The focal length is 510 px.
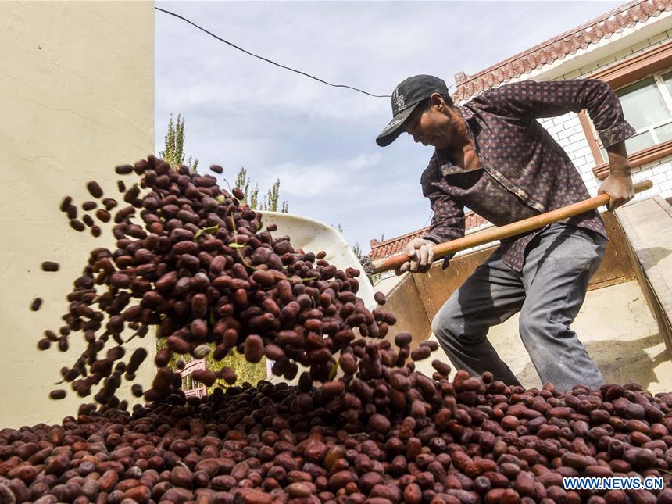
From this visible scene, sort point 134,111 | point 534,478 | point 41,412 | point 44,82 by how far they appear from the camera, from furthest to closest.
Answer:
1. point 134,111
2. point 44,82
3. point 41,412
4. point 534,478

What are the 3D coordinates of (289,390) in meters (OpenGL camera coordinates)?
(-0.16, -0.47, -1.72)

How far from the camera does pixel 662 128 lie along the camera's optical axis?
31.3ft

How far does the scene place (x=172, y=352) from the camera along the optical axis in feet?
4.58

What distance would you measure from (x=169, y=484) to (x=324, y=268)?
32.3 inches

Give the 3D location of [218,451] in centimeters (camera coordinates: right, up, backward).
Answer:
(-30, -51, -129)

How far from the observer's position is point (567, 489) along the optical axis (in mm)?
1154

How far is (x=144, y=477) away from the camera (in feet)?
3.72

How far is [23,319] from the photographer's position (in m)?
2.09

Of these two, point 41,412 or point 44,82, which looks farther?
point 44,82

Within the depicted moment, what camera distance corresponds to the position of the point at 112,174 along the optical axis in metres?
2.65

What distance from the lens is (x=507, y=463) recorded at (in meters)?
1.18

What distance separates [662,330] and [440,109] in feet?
6.10

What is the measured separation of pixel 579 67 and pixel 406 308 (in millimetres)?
8627

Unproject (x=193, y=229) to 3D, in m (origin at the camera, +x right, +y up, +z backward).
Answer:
(-0.42, 0.07, -1.49)

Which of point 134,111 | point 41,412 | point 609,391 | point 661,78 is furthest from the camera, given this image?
point 661,78

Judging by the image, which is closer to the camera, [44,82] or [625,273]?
[44,82]

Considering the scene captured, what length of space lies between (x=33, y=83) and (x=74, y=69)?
28cm

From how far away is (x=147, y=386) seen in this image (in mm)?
2520

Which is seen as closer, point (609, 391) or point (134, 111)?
point (609, 391)

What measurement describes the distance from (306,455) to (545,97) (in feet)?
6.80

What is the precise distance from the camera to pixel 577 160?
32.7 ft

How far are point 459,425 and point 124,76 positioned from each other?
2.63m
